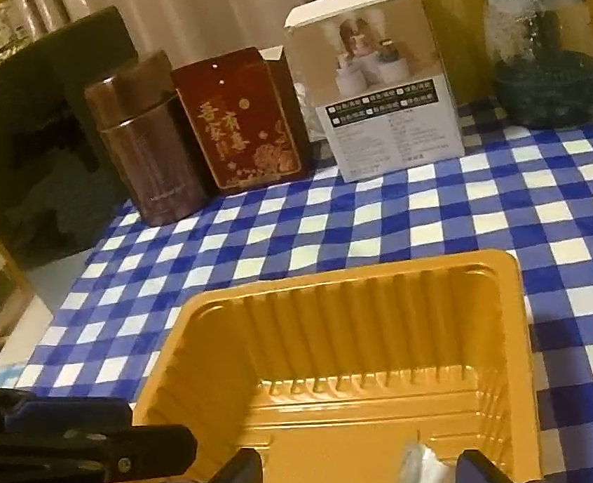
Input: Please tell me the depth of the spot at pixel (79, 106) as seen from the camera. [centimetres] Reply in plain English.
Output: Looks like 76.4 cm.
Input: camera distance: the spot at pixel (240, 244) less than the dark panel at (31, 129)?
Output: Yes
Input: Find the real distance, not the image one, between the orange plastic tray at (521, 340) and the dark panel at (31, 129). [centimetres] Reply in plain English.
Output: 80.5 cm or so.
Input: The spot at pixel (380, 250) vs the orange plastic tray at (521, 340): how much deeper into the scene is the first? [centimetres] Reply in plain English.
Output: The spot at pixel (380, 250) is farther by 19.9 cm.
